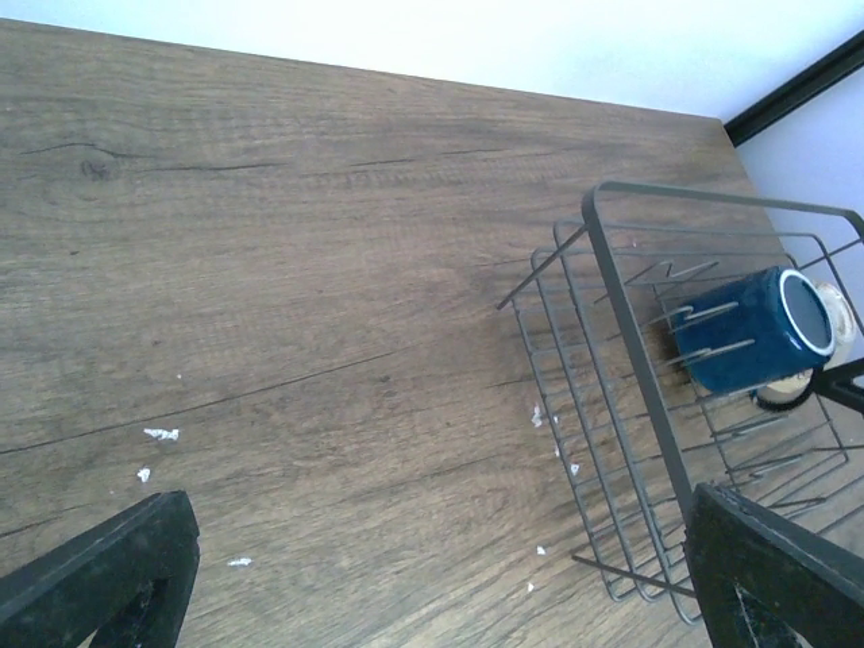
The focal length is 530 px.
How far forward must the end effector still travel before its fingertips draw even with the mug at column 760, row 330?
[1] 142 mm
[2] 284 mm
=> 2
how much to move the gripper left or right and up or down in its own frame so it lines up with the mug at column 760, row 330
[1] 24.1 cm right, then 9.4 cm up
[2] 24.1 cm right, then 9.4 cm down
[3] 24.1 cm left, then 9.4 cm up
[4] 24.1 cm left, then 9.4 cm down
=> 2
